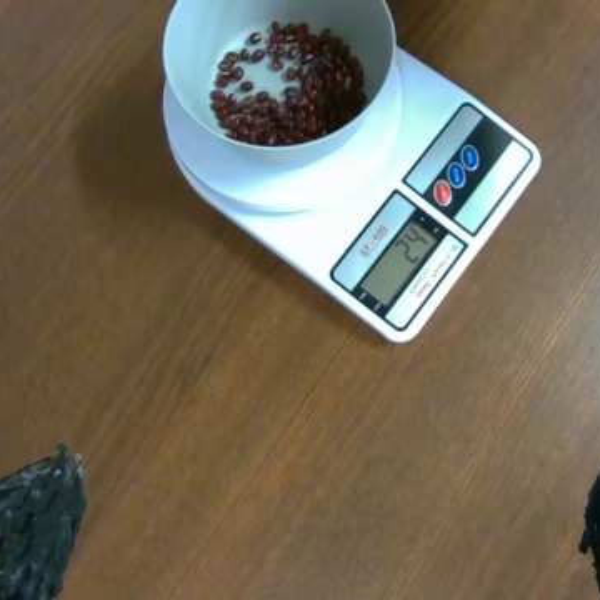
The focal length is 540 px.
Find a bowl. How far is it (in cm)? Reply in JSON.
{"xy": [212, 25], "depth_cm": 30.7}
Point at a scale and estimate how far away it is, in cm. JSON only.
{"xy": [379, 217], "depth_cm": 32.5}
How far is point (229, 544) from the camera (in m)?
0.311
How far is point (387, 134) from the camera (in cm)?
32.8
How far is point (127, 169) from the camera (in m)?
0.360
